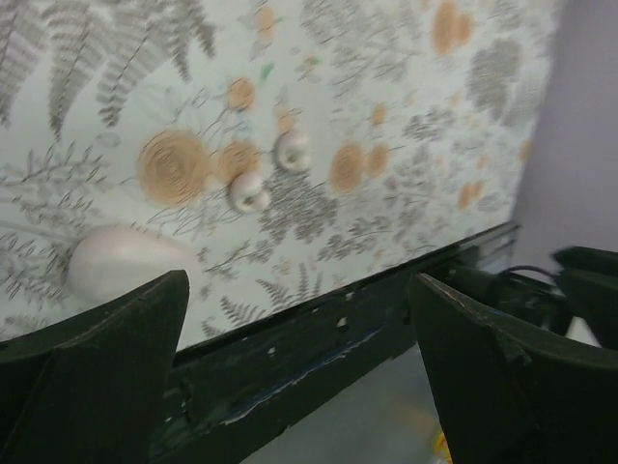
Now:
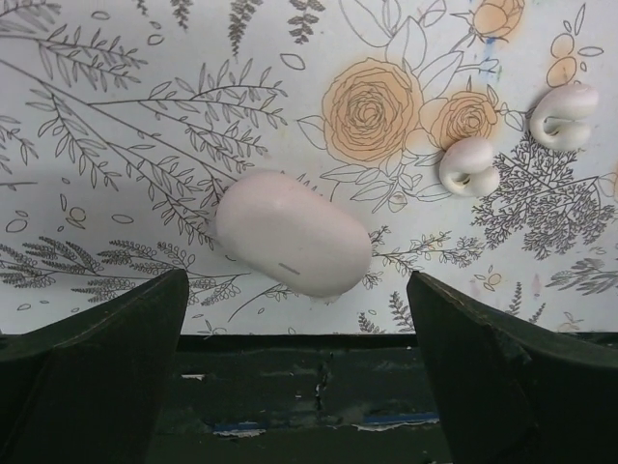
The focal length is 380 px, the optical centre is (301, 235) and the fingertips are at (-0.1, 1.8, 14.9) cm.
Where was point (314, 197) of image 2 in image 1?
[146, 239]
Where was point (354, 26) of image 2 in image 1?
[149, 111]
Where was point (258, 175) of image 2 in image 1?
[97, 232]
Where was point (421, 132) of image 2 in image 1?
[212, 176]
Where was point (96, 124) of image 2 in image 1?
out of view
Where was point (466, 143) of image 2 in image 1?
[243, 177]
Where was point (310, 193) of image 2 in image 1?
[142, 237]
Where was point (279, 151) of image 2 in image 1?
[110, 209]
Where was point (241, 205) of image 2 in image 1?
[89, 259]
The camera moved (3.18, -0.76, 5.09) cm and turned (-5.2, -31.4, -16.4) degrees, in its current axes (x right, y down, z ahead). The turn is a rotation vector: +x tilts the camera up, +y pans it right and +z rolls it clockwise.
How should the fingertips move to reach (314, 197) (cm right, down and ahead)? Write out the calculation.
Match in image 1: (146, 239)
Lens distortion: small
Without the rotation = (146, 239) rotated by (5.2, 31.4, 16.4) degrees = (370, 193)
Parallax in x = 370 - 314 = 56 px
Pixels from centre = 370 - 301 = 69 px
Depth = (focal length * move right - pixels from centre * move ahead) / parallax = (380 * 3.18 - 69 * 5.09) / 56 = (1208.4 - 351.21) / 56 = 857.19 / 56 = 15.3 cm
Right of the camera = (x - centre x) * depth / focal length = (314 - 301) * 15.3 / 380 = 0.5 cm
Down from the camera = (y - centre y) * depth / focal length = (197 - 235) * 15.3 / 380 = -1.5 cm
Offset = (right, down, depth) - fingertips = (0.5, -1.5, 15.3) - (-0.1, 1.8, 14.9) = (0.6, -3.3, 0.4) cm
Is that point where the fingertips would close? no
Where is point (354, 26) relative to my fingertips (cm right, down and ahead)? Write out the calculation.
Match in image 1: (149, 111)
Lens distortion: small
Without the rotation = (149, 111) rotated by (5.2, 31.4, 16.4) degrees = (407, 68)
Parallax in x = 407 - 354 = 53 px
Pixels from centre = 407 - 301 = 106 px
Depth = (focal length * move right - pixels from centre * move ahead) / parallax = (380 * 3.18 - 106 * 5.09) / 53 = (1208.4 - 539.54) / 53 = 668.86 / 53 = 12.6 cm
Right of the camera = (x - centre x) * depth / focal length = (354 - 301) * 12.6 / 380 = 1.8 cm
Down from the camera = (y - centre y) * depth / focal length = (26 - 235) * 12.6 / 380 = -6.9 cm
Offset = (right, down, depth) - fingertips = (1.8, -6.9, 12.6) - (-0.1, 1.8, 14.9) = (1.9, -8.7, -2.3) cm
Is that point where the fingertips would close? no
